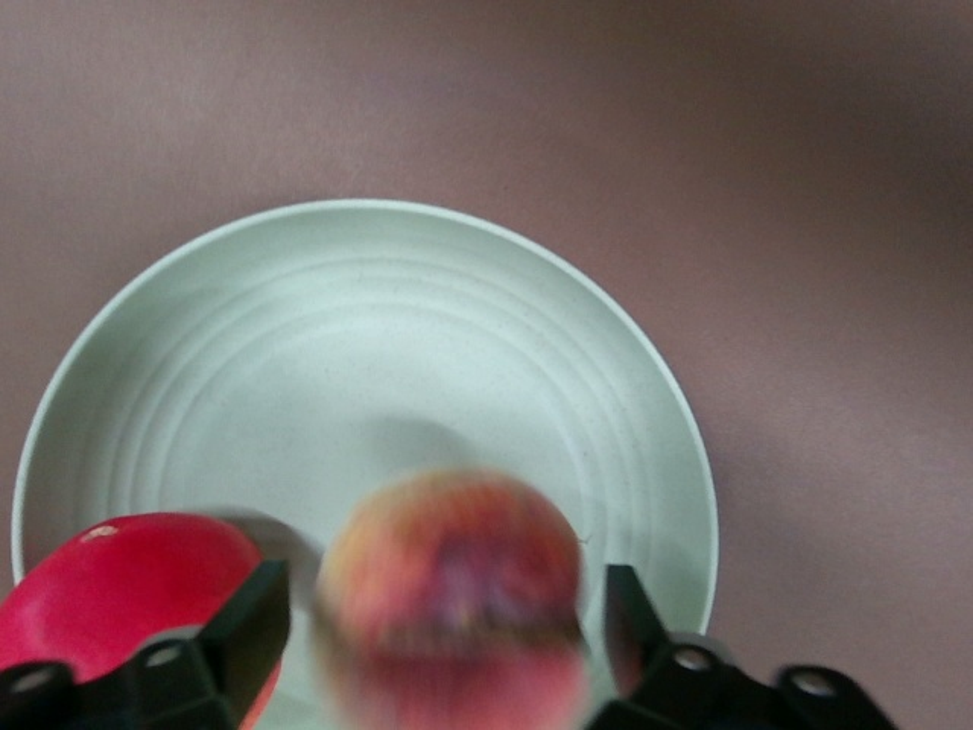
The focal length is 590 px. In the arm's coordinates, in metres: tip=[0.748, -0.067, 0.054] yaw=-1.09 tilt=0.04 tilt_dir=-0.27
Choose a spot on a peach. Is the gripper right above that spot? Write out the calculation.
Peach: at (450, 603)
Where the gripper would land: (451, 581)
Gap right in the image ≈ 0.001 m
Gap up in the image ≈ 0.010 m, ignoring height (the point only appears below the landing spot because of the viewpoint)
Image right, in the arm's axes = (cos(yaw), sin(yaw)) = (cos(-1.09), sin(-1.09)) = (0.462, -0.887)
Image up, in the arm's axes = (-sin(yaw), cos(yaw)) = (0.887, 0.462)
Move = gap right × image right + gap up × image up = 0.001 × (0.462, -0.887) + 0.010 × (0.887, 0.462) = (0.009, 0.004) m
New position = tip + move = (0.748, -0.067) + (0.009, 0.004) = (0.757, -0.063) m
Length of the move = √(0.009² + 0.004²) = 0.010 m
Lined up (within 0.02 m)? 0.010 < 0.02, so yes
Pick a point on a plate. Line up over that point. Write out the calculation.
Plate: at (379, 350)
Where the gripper would land: (451, 581)
Gap right in the image ≈ -0.025 m
Gap up in the image ≈ 0.062 m
Image right, in the arm's axes = (cos(yaw), sin(yaw)) = (cos(-1.09), sin(-1.09)) = (0.462, -0.887)
Image up, in the arm's axes = (-sin(yaw), cos(yaw)) = (0.887, 0.462)
Move = gap right × image right + gap up × image up = -0.025 × (0.462, -0.887) + 0.062 × (0.887, 0.462) = (0.043, 0.051) m
New position = tip + move = (0.748, -0.067) + (0.043, 0.051) = (0.791, -0.016) m
Length of the move = √(0.043² + 0.051²) = 0.067 m
Lined up already (within 0.02 m)? 0.067 ≥ 0.02, so no
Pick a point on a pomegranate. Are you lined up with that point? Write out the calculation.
Pomegranate: at (120, 592)
Where the gripper would land: (451, 581)
Gap right in the image ≈ -0.083 m
Gap up in the image ≈ 0.005 m
Image right, in the arm's axes = (cos(yaw), sin(yaw)) = (cos(-1.09), sin(-1.09)) = (0.462, -0.887)
Image up, in the arm's axes = (-sin(yaw), cos(yaw)) = (0.887, 0.462)
Move = gap right × image right + gap up × image up = -0.083 × (0.462, -0.887) + 0.005 × (0.887, 0.462) = (-0.034, 0.076) m
New position = tip + move = (0.748, -0.067) + (-0.034, 0.076) = (0.714, 0.009) m
Length of the move = √((-0.034)² + 0.076²) = 0.083 m
Lined up (within 0.02 m)? 0.083 ≥ 0.02, so no
